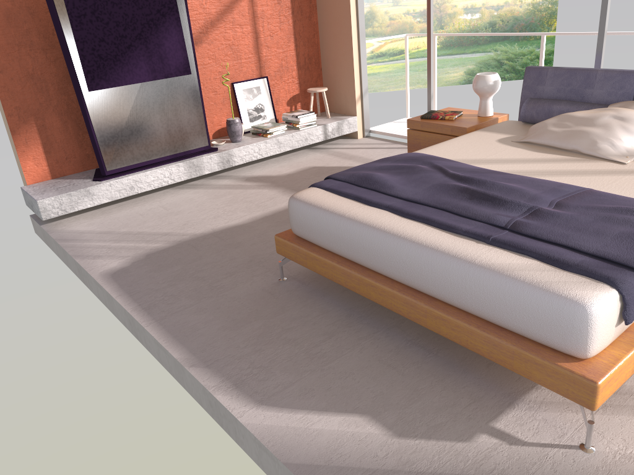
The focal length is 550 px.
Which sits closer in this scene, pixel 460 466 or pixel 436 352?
pixel 460 466

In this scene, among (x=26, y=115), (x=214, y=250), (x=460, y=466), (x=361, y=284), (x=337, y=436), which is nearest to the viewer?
(x=460, y=466)

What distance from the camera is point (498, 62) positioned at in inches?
878

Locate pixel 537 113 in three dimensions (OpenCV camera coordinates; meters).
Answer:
(1.63, -0.92, 4.06)

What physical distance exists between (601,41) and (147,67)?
12.3ft

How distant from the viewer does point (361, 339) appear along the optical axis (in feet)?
9.09

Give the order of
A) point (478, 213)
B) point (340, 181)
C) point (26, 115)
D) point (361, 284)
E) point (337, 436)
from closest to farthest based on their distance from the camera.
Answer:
1. point (337, 436)
2. point (478, 213)
3. point (361, 284)
4. point (340, 181)
5. point (26, 115)

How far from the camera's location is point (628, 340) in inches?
82.1

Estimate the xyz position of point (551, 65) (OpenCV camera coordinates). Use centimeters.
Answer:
(954, -700, 2236)

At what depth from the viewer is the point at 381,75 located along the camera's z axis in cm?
2259

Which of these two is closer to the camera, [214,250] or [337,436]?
[337,436]

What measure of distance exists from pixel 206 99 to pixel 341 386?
416 centimetres

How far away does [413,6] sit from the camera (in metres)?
21.5

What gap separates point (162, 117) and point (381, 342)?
335 cm

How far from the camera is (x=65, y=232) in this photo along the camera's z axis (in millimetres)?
4522

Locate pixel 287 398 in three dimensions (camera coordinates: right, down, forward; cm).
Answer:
(-13, 71, 242)

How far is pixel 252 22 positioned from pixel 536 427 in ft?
16.7

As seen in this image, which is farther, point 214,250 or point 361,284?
point 214,250

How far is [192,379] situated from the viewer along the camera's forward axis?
265 centimetres

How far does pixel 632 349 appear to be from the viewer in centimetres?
204

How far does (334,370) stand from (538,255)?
3.42 ft

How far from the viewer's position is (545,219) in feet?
8.07

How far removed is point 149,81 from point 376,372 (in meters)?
3.61
